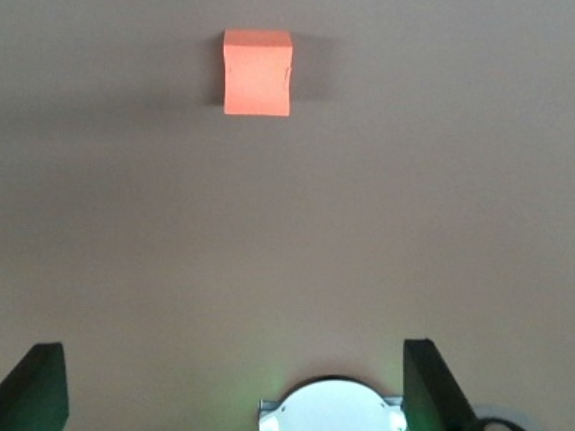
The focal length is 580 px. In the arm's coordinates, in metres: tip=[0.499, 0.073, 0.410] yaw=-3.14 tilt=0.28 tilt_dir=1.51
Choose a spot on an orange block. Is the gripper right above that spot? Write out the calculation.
Orange block: pixel (258, 57)
Spot straight below the gripper: (263, 50)
Offset right in the picture ≈ -0.004 m
Offset up in the picture ≈ -0.005 m
Picture right, in the arm's axes = (cos(yaw), sin(yaw)) = (cos(-3.14), sin(-3.14)) = (-1.000, -0.002)
Picture up, in the arm's axes = (-sin(yaw), cos(yaw)) = (0.002, -1.000)
Move = offset right × picture right + offset up × picture up = -0.004 × (-1.000, -0.002) + (-0.005) × (0.002, -1.000) = (0.004, 0.005) m
Goal = tip + move = (0.499, 0.073) + (0.004, 0.005) = (0.503, 0.078) m
Distance to move = √(0.004² + 0.005²) = 0.006 m
Lined up (within 0.02 m)? 0.006 < 0.02, so yes
